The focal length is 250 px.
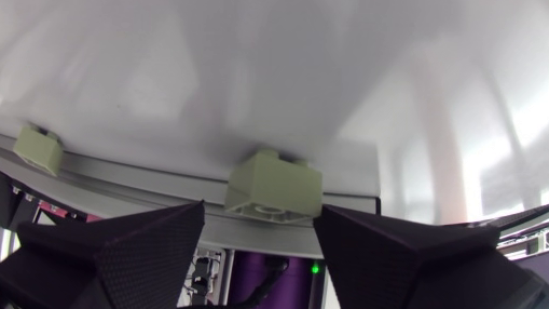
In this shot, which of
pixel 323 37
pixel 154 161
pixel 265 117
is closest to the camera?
pixel 323 37

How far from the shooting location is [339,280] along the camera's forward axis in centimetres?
8.5

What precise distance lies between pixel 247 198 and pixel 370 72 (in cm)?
6.2

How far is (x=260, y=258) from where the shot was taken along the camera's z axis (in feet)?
0.465

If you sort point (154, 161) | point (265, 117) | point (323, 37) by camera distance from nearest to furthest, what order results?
1. point (323, 37)
2. point (265, 117)
3. point (154, 161)

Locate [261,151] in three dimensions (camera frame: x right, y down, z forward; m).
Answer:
(-0.005, -0.001, 0.098)

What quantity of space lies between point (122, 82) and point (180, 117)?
0.083 feet

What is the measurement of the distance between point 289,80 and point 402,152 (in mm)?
61

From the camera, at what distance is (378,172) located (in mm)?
112

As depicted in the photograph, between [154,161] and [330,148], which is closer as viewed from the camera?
[330,148]

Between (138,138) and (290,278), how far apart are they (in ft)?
0.389

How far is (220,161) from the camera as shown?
0.118 meters

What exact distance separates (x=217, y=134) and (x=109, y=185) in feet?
0.338

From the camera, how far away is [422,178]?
115 millimetres

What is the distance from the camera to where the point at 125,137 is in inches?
4.16

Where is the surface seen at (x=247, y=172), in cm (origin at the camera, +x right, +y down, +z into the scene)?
(-1.1, 0.7, 9.9)

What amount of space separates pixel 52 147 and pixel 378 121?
0.605ft

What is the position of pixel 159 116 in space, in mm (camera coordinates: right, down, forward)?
(-43, -14, 84)

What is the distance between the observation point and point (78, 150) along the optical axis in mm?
134

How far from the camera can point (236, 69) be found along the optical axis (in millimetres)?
60

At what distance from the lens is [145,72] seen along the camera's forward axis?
62mm

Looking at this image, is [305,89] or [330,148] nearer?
[305,89]
